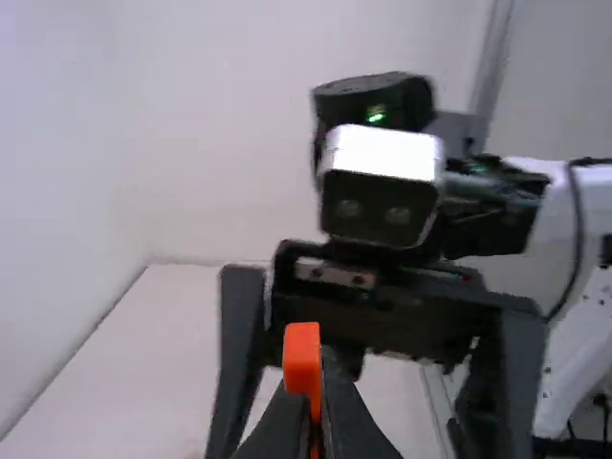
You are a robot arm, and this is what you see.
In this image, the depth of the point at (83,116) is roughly 28 inches.
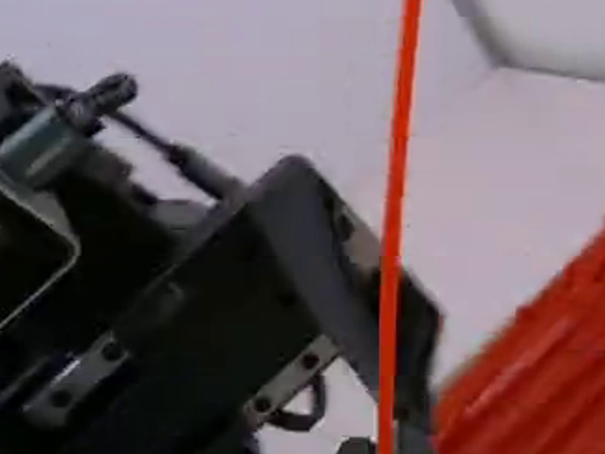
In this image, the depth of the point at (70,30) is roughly 32 inches.
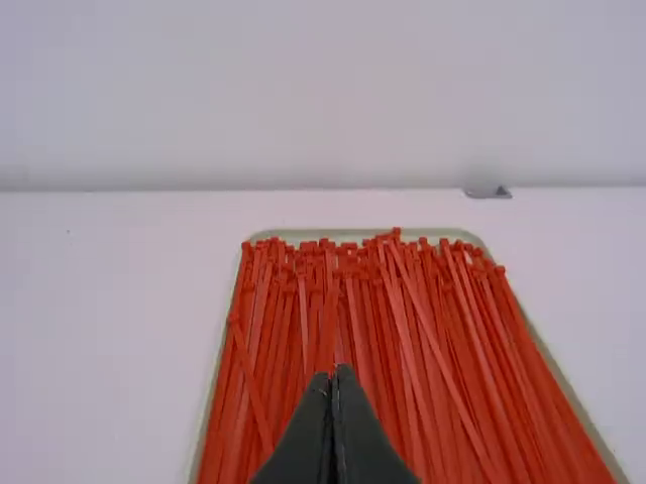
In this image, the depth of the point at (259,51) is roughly 19 inches.
